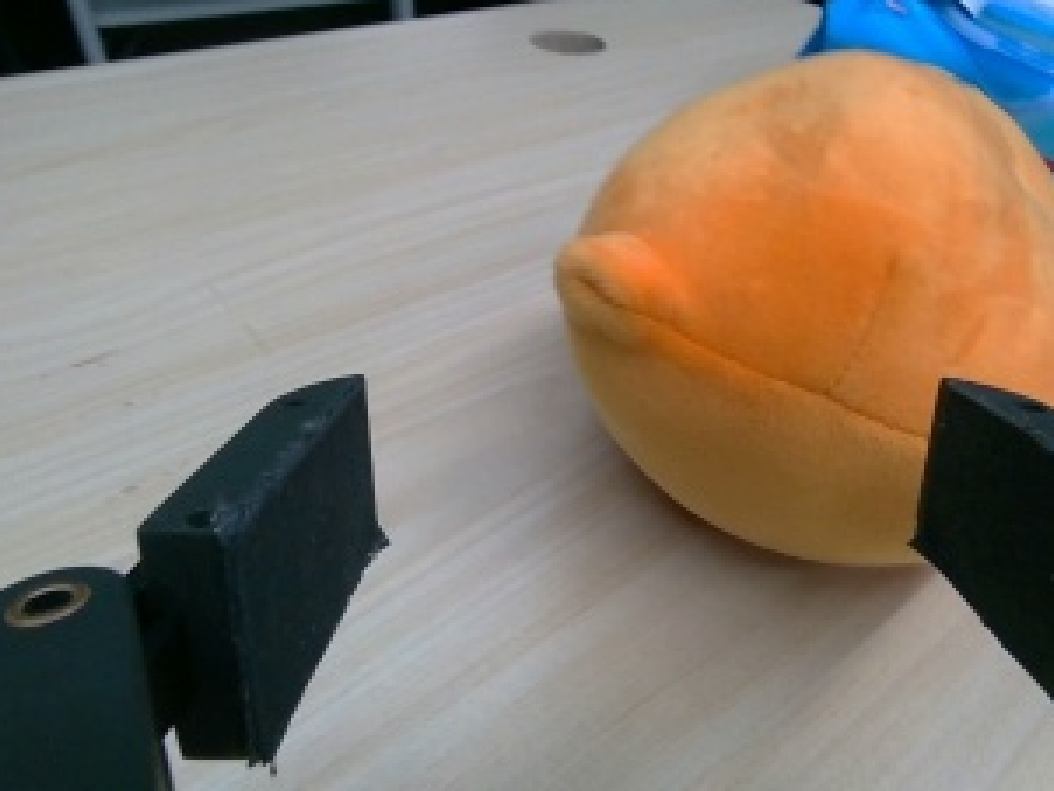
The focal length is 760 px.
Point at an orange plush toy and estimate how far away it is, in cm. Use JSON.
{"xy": [845, 295], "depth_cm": 13.6}
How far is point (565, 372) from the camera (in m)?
0.246
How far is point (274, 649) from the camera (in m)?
0.071
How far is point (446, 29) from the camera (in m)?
0.498
